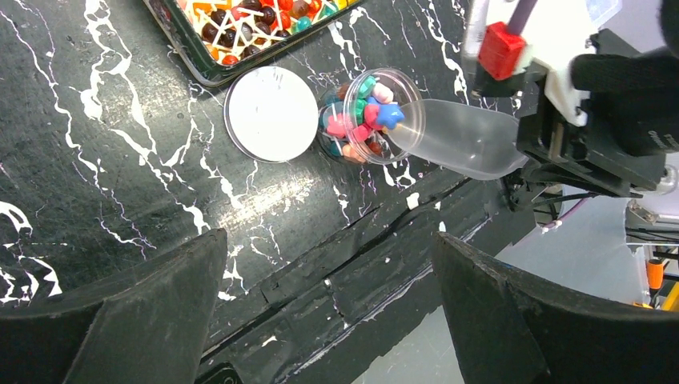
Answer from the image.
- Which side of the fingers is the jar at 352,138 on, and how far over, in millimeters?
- right: 19 mm
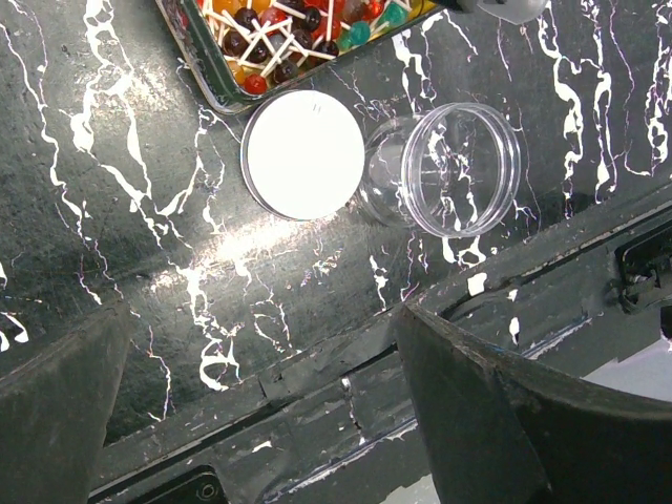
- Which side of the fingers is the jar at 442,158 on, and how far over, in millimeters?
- right: 132 mm
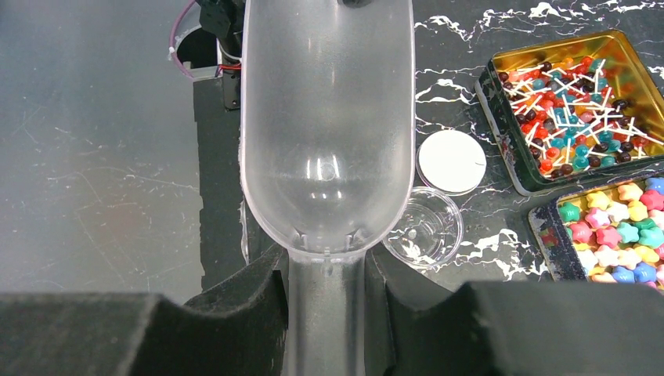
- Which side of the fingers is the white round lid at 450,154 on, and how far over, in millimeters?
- right: 150 mm
